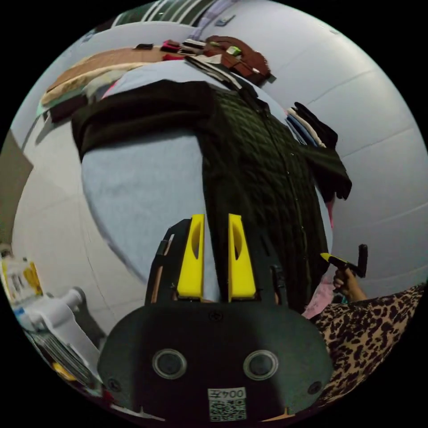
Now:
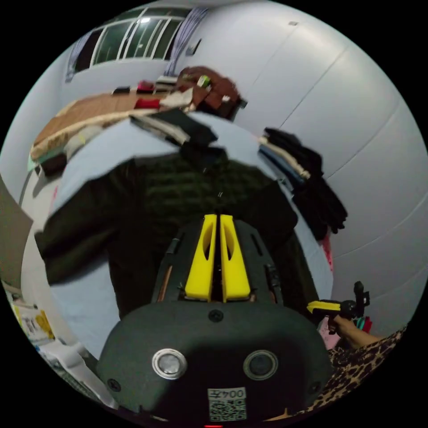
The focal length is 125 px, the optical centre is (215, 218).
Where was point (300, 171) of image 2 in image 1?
[319, 142]
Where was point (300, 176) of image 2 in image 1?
[319, 145]
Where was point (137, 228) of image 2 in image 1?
[221, 121]
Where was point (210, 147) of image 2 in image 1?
[258, 98]
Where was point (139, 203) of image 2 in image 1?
[218, 109]
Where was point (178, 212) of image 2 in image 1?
[246, 127]
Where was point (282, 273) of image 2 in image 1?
[308, 205]
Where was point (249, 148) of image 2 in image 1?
[280, 113]
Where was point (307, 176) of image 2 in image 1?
[324, 147]
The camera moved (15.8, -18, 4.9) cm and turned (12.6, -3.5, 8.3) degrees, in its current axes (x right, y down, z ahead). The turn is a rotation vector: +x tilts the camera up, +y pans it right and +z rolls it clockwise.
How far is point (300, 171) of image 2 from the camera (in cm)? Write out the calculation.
In image 1: (319, 142)
Lens distortion: too large to triangulate
Depth by eye ≈ 49.3 cm
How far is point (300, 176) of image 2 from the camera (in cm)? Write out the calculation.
In image 1: (319, 145)
Lens distortion: too large to triangulate
Depth by eye ≈ 50.3 cm
